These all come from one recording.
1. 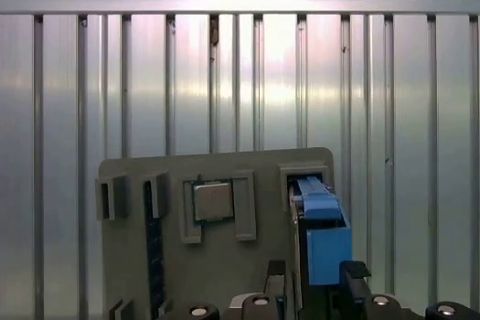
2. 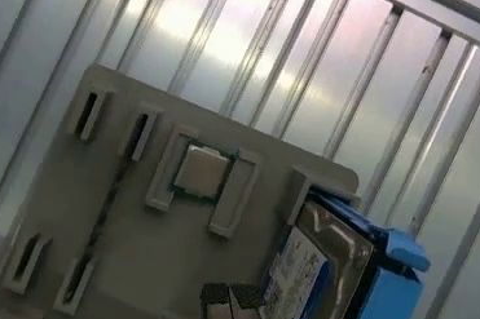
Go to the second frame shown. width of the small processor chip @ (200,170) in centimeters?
3.0 centimetres.
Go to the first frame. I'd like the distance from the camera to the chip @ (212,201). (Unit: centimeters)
31.0 centimetres.
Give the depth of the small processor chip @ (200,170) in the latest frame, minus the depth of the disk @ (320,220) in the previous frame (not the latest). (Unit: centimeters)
17.7 centimetres.
